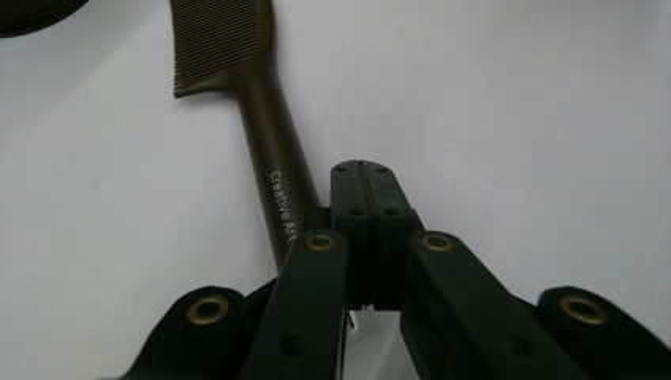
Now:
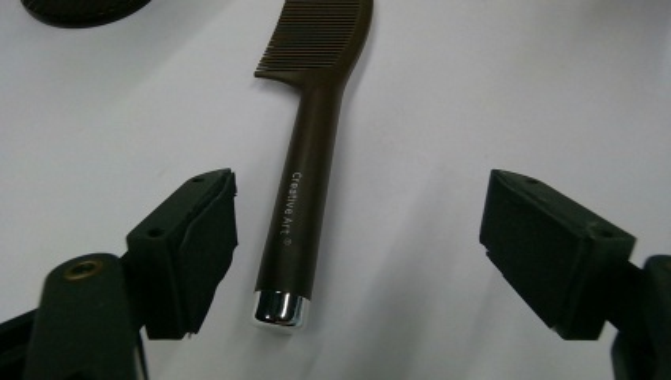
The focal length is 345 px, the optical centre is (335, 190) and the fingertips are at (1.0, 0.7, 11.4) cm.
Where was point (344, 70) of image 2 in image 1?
[268, 52]
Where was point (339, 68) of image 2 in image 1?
[262, 53]
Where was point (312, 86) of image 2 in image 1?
[244, 80]
